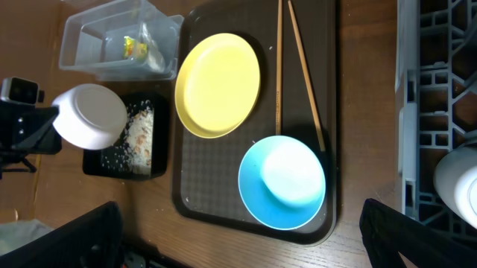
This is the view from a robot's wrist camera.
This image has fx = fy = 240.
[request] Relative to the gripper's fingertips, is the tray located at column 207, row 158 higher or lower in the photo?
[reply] higher
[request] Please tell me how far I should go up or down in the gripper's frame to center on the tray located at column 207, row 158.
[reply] down by 6.0 inches
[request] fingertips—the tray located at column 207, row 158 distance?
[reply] 13.6 inches
